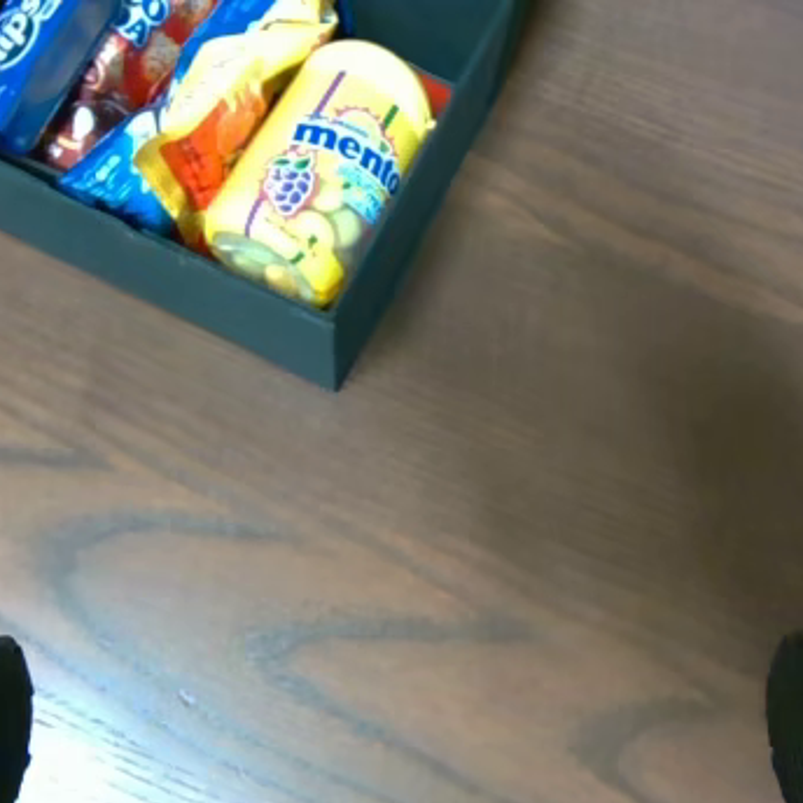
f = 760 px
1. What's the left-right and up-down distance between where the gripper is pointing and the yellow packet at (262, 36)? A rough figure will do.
Left: 0.05 meters / up: 0.08 meters.
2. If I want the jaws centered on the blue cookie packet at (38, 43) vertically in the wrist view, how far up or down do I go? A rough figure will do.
Up: 0.08 meters.
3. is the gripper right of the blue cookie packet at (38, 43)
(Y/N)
Y.
